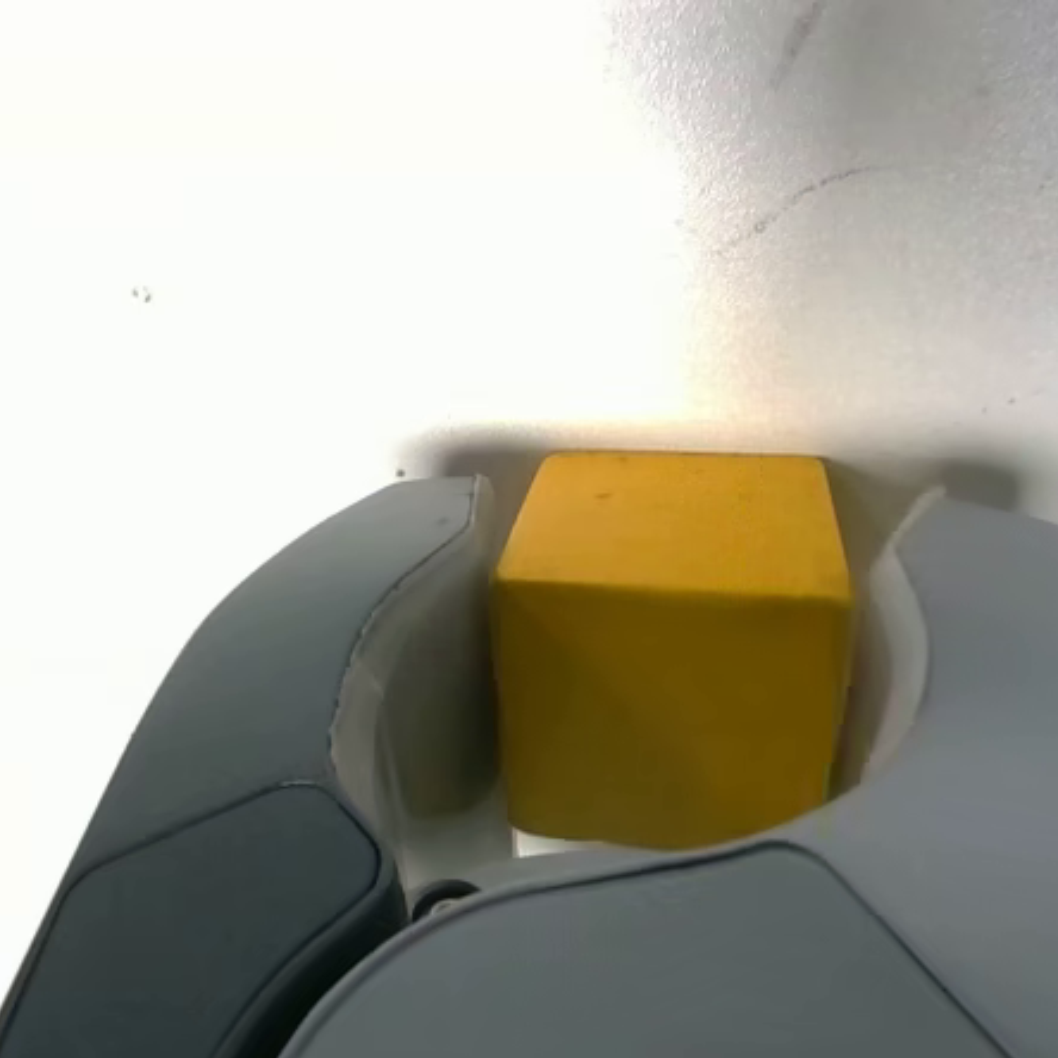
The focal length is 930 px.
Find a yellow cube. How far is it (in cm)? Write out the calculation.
Position in the image: (670, 584)
Edges: (496, 650), (849, 650)
Size in pixels = 849 - 496 = 353 px
True size ≈ 4.0 cm
Depth = focal length * true size / size in pixels = 930 * 4.0 / 353 = 10.5 cm
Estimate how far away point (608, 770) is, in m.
0.115
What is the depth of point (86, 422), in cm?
15.8
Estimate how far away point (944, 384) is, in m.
0.123
